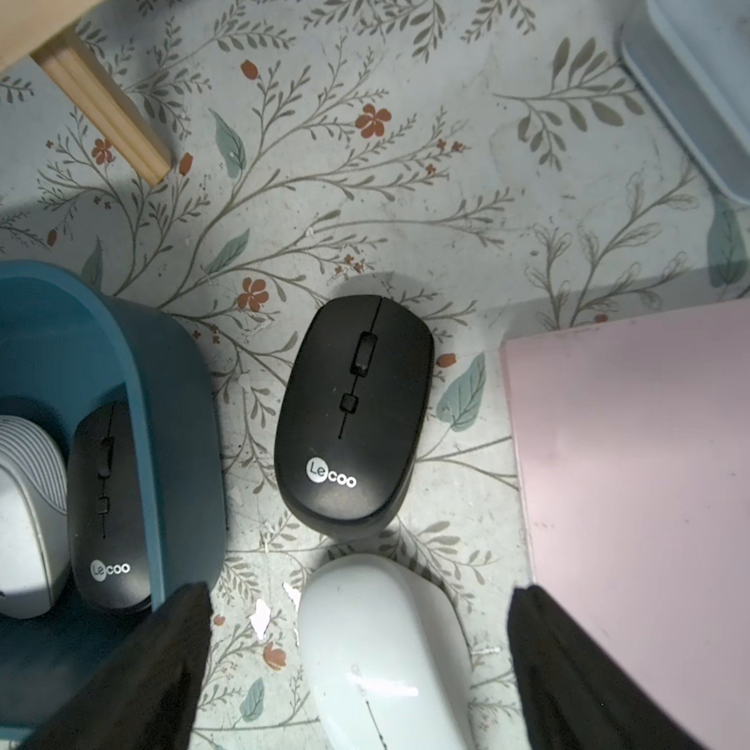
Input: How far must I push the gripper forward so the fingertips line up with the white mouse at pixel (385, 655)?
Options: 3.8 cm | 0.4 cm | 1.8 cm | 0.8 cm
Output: 3.8 cm
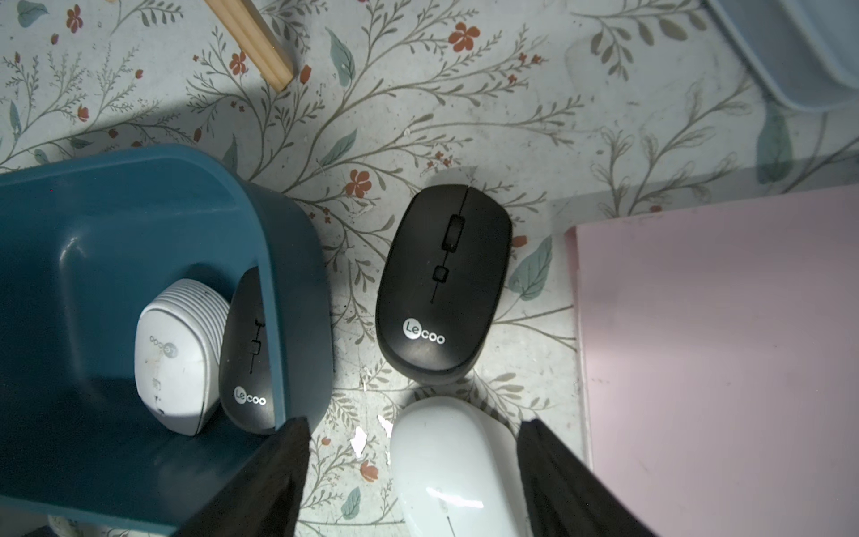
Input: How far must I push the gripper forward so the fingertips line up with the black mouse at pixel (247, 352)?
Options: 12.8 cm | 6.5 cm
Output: 6.5 cm
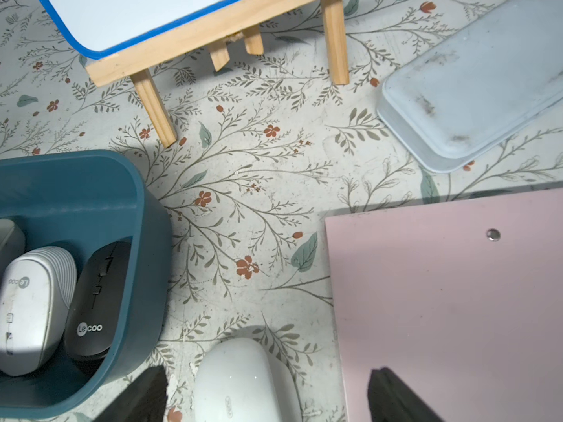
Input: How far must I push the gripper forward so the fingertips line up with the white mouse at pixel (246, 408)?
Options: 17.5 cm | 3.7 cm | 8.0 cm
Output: 3.7 cm
